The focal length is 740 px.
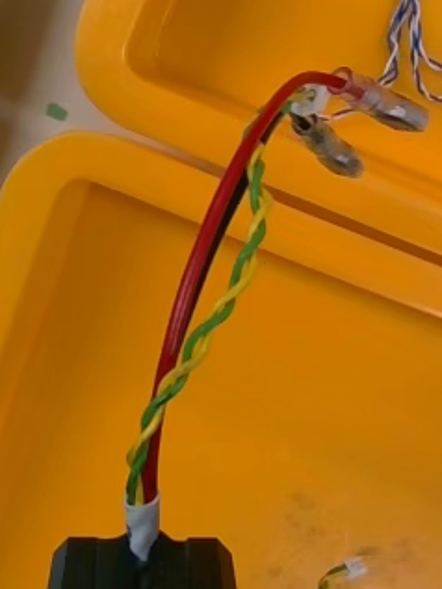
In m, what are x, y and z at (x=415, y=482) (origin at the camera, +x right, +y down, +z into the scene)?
(0.078, 0.075, 0.319)

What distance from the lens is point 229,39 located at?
0.869 feet

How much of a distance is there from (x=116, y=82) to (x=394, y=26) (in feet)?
0.381

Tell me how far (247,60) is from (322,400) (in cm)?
13.8

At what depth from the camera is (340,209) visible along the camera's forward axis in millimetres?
220

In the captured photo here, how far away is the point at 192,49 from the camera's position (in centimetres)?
26.5

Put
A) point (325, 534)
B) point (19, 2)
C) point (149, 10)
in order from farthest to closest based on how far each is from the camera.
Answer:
1. point (325, 534)
2. point (19, 2)
3. point (149, 10)

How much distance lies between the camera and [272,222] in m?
0.220

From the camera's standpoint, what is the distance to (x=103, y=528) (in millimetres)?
322

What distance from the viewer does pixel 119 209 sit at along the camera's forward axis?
11.16 inches

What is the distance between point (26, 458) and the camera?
31.2 cm

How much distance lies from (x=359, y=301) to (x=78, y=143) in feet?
0.447

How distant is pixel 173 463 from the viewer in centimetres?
31.4

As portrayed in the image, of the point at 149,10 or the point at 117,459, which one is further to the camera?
the point at 117,459

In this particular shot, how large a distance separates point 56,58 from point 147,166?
0.279ft

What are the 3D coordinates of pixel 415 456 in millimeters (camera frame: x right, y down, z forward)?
(78, 64, 316)

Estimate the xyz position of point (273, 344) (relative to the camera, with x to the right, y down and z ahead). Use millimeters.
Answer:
(20, 19, 300)

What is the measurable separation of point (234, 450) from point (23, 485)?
91 mm

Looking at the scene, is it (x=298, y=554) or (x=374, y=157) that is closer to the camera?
(x=374, y=157)

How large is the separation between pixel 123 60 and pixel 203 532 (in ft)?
0.673

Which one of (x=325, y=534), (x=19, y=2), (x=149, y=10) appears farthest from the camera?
(x=325, y=534)

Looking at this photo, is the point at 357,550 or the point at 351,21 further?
the point at 357,550

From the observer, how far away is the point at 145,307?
0.295m
